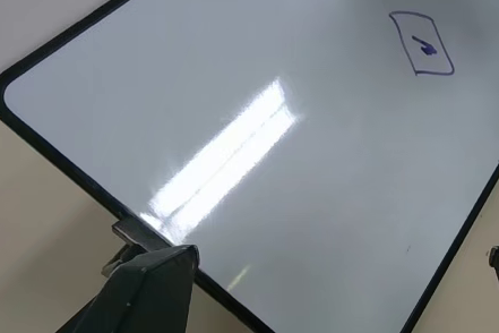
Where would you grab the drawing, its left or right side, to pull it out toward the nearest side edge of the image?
Right
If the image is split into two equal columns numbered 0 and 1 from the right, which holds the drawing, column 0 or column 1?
Column 0
